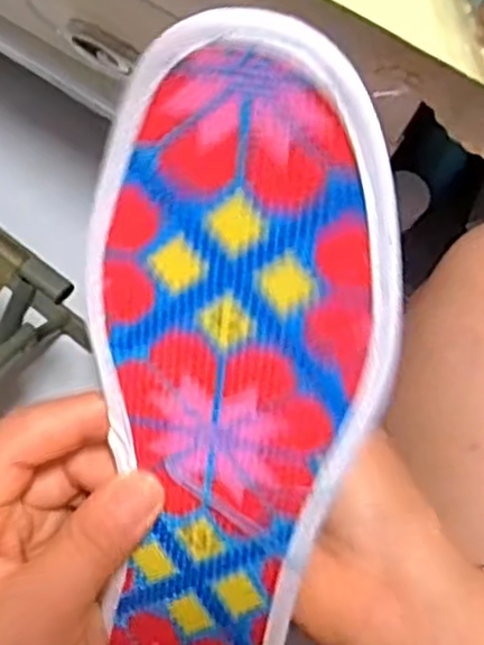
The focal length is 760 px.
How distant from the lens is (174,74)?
180mm

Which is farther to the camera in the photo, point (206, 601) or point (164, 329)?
point (206, 601)

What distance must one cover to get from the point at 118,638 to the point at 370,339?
0.498ft

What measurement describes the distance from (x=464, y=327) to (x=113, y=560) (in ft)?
0.839

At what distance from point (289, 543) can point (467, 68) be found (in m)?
0.306

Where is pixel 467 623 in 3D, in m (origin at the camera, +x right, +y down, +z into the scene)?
(0.072, 0.096, 0.263)

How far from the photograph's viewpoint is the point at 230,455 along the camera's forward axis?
236 millimetres

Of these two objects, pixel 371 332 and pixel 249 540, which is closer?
pixel 371 332

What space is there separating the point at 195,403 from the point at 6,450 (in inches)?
2.43

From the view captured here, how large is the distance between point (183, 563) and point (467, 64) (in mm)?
321

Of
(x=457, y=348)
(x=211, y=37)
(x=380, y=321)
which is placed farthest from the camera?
(x=457, y=348)

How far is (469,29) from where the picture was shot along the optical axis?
436 millimetres

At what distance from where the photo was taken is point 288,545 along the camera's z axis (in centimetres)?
24.2

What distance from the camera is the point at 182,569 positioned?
0.257m

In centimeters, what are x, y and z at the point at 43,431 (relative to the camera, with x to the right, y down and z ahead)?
(-6.2, 3.4, 23.8)

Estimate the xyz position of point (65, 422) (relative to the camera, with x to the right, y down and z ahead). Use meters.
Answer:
(-0.056, 0.031, 0.240)

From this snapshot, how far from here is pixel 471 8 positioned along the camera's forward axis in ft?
1.433

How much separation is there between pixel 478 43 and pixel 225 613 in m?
0.338

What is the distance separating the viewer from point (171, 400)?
231 mm

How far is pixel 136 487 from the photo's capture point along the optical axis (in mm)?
245

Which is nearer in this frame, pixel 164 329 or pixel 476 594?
pixel 164 329

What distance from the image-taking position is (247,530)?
0.243m

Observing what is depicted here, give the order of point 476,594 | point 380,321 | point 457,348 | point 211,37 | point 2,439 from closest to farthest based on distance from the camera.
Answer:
1. point 211,37
2. point 380,321
3. point 2,439
4. point 476,594
5. point 457,348
